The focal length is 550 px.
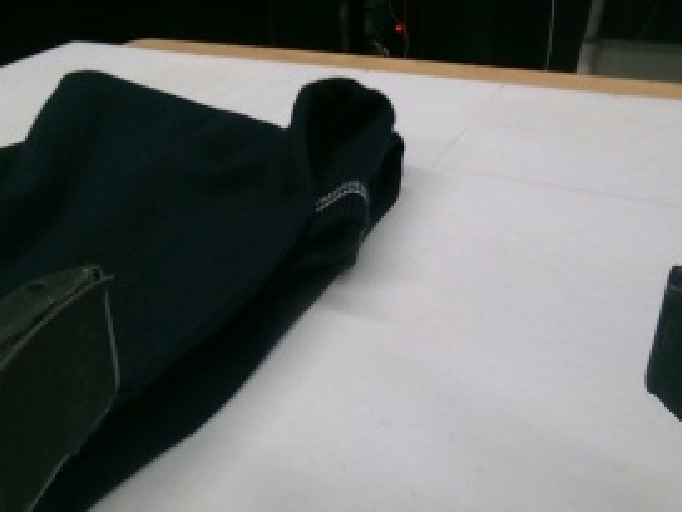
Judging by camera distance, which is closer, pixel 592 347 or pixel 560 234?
pixel 592 347

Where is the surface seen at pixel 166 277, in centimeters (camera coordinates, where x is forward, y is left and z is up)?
(22.4, 7.2, -0.9)

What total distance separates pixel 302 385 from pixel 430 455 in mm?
50

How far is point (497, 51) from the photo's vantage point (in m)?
1.596

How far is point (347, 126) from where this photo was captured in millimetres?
292

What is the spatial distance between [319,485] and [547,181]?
0.699 feet

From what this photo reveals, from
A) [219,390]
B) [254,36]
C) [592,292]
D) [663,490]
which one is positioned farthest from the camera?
[254,36]

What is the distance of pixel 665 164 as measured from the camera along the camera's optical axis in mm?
304

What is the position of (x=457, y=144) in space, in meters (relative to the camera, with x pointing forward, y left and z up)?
(0.342, -0.073, 0.070)

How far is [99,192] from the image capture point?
10.77 inches

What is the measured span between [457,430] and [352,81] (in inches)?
7.59

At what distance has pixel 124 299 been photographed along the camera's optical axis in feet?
0.705

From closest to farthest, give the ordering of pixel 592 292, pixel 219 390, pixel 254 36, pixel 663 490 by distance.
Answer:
pixel 663 490
pixel 219 390
pixel 592 292
pixel 254 36

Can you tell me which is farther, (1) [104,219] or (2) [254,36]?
(2) [254,36]

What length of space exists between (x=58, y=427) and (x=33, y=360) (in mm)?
11

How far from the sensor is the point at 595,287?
224 mm

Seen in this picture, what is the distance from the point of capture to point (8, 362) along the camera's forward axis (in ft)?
0.207

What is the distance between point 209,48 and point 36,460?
65.4cm

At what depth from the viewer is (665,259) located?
9.29 inches

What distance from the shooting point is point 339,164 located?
0.266m

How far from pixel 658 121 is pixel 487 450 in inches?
11.20

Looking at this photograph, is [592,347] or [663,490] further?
[592,347]

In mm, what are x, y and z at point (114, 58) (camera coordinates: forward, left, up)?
(565, 236, 204)
